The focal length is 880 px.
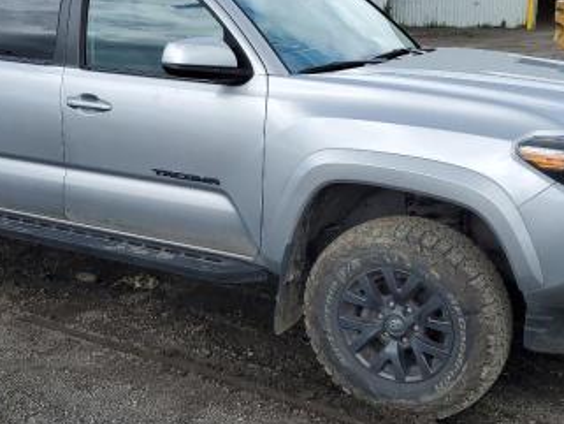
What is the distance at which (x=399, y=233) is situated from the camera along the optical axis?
137 inches

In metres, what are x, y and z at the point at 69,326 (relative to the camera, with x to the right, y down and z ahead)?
(-1.09, 0.59, 4.46)

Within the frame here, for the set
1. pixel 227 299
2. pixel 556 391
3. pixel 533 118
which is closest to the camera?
pixel 533 118

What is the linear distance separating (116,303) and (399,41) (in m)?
2.07

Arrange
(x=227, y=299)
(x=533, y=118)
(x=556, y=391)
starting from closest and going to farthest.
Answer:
(x=533, y=118) → (x=556, y=391) → (x=227, y=299)

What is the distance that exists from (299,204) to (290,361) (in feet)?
2.89

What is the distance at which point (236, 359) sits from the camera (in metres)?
4.12

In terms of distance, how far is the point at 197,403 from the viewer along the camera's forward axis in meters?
3.69

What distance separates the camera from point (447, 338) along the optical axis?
11.4ft

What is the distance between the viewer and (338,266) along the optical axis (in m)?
3.58

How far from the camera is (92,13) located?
4.24 metres

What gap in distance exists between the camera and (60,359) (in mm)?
4074

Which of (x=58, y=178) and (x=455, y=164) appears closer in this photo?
(x=455, y=164)

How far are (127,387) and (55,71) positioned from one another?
1586 mm

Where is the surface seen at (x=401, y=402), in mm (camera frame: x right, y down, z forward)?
(471, 754, 3568)

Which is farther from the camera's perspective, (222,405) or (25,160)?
(25,160)

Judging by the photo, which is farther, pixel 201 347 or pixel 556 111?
pixel 201 347

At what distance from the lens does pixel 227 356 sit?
4151 millimetres

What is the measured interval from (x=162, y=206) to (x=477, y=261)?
143cm

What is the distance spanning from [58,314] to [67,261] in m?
0.84

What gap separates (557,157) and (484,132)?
0.89 ft

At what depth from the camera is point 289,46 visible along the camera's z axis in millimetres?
3888

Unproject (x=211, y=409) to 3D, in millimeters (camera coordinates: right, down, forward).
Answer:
(-292, 814, 3652)
